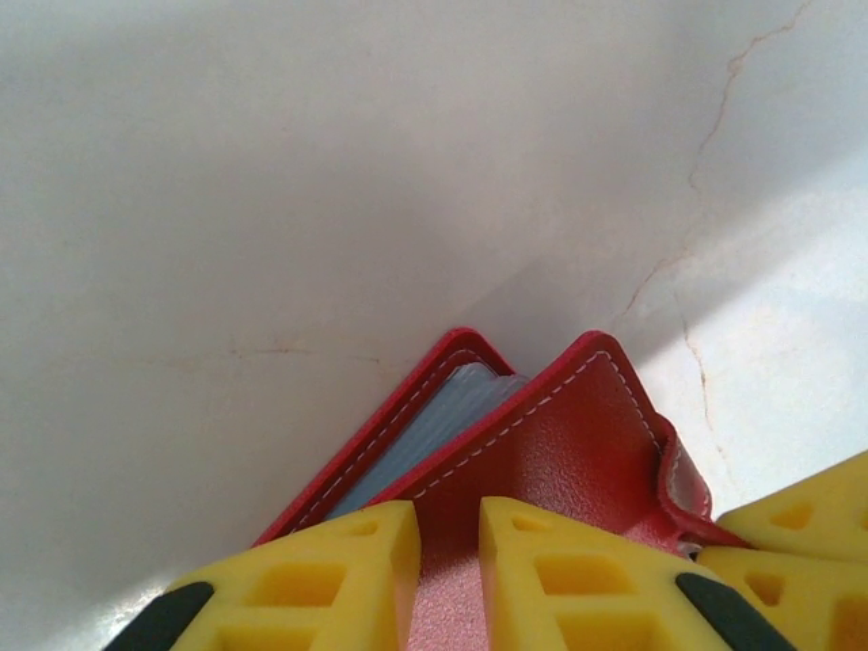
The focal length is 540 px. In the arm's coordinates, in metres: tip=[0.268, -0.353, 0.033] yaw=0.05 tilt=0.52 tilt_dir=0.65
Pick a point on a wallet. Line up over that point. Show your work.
Wallet: pixel (571, 440)
Going straight down, the gripper lands at: (443, 523)
Gap right in the picture ≈ 0.025 m
Gap up in the picture ≈ 0.012 m
Picture right, in the arm's axes = (cos(yaw), sin(yaw)) = (cos(0.05), sin(0.05)) = (0.999, 0.050)
Picture up, in the arm's axes = (-sin(yaw), cos(yaw)) = (-0.050, 0.999)
Move = gap right × picture right + gap up × picture up = 0.025 × (0.999, 0.050) + 0.012 × (-0.050, 0.999) = (0.024, 0.013) m
Goal = tip + move = (0.268, -0.353) + (0.024, 0.013) = (0.292, -0.340) m
Length of the move = √(0.024² + 0.013²) = 0.027 m
Lined up before moving (within 0.02 m)? 0.027 ≥ 0.02, so no
